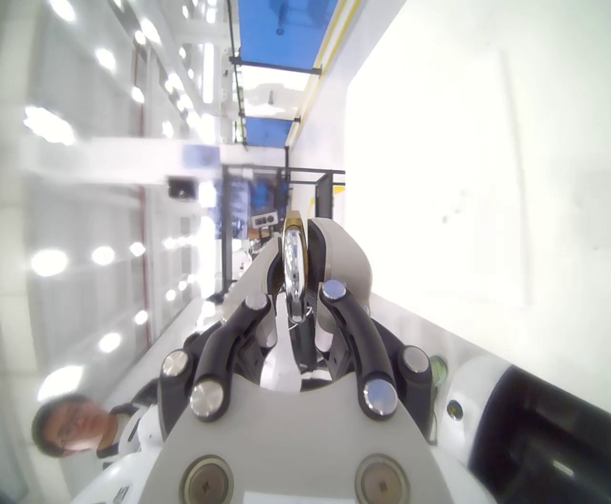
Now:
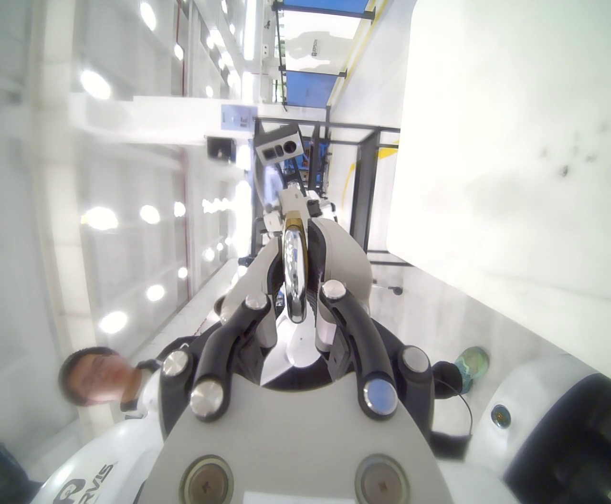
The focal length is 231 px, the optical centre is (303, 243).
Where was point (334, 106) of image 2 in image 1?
[292, 147]
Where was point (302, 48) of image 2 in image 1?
[260, 97]
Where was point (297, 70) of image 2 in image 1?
[256, 117]
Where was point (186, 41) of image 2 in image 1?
[144, 84]
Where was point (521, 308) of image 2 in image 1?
[437, 313]
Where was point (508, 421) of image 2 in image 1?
[461, 413]
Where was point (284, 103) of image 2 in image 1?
[244, 143]
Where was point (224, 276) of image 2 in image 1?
[188, 317]
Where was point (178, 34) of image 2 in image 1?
[136, 77]
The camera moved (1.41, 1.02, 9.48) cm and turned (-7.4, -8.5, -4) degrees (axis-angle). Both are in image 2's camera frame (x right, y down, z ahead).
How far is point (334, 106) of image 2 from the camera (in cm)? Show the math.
In image 1: (292, 147)
Lens distortion: small
Without the rotation = (292, 147) rotated by (7.4, 8.5, 4) degrees = (335, 110)
Disparity in y = 110 - 106 = 4 px, too small to triangulate
Depth ≈ 424.1 cm
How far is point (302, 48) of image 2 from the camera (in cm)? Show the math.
In image 1: (260, 97)
Lens distortion: too large to triangulate
Depth ≈ 308.7 cm
